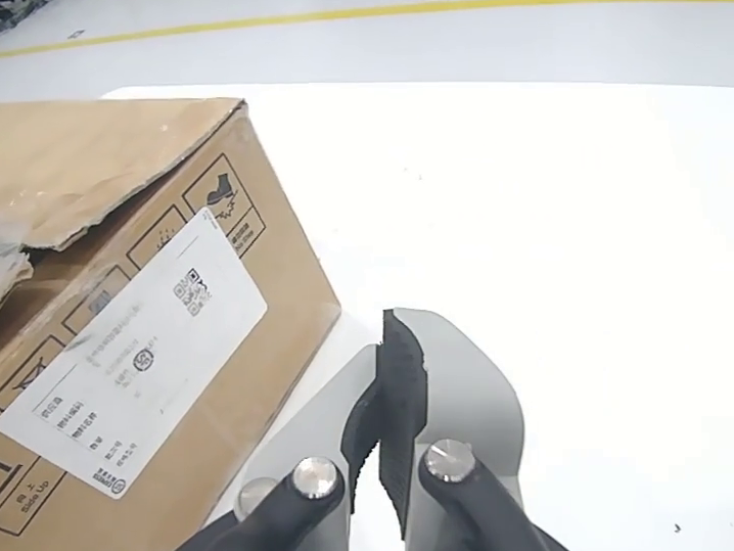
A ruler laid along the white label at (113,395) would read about 13.1 cm.
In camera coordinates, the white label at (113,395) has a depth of 22.5 cm.
